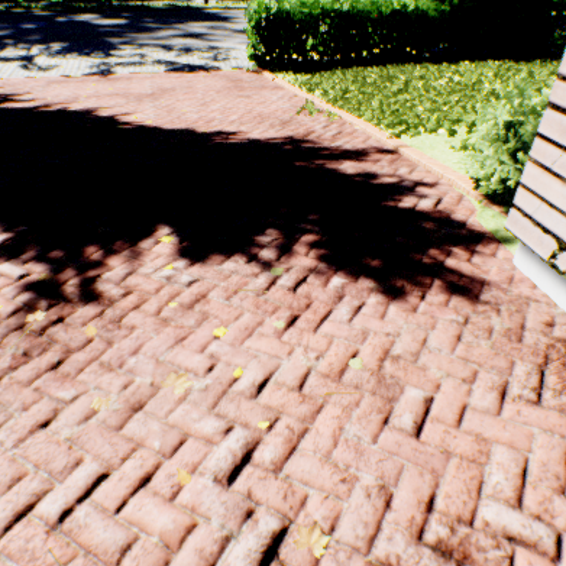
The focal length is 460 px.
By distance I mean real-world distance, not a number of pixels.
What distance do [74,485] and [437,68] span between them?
44.4ft

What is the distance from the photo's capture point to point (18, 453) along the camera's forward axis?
237cm

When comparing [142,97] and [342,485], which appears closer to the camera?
[342,485]

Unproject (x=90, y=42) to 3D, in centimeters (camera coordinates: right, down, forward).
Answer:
(-691, -864, 1553)

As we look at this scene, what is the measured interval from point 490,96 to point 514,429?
827cm

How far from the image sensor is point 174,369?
284 centimetres

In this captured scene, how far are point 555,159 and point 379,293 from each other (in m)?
1.46

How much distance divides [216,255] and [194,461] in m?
1.84

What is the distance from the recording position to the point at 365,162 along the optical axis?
224 inches

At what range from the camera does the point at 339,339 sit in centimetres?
308

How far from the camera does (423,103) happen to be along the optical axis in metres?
8.09

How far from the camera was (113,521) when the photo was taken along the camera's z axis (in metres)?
2.13

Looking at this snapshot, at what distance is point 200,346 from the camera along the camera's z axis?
9.83ft

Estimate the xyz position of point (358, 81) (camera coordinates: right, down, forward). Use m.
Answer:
(1.66, -4.48, 9.90)

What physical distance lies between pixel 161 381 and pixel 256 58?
12.1m

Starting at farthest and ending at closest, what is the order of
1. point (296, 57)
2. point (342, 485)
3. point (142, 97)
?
point (296, 57), point (142, 97), point (342, 485)

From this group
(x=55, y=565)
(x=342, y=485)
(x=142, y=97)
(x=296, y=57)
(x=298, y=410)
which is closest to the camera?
(x=55, y=565)

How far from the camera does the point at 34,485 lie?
7.37 feet

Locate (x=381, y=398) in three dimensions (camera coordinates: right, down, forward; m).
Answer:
(0.55, 0.63, 2.71)

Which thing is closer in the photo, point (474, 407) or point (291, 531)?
point (291, 531)

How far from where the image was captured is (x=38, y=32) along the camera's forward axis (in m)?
16.8

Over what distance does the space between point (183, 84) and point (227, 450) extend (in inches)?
409

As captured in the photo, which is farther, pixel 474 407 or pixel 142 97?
pixel 142 97
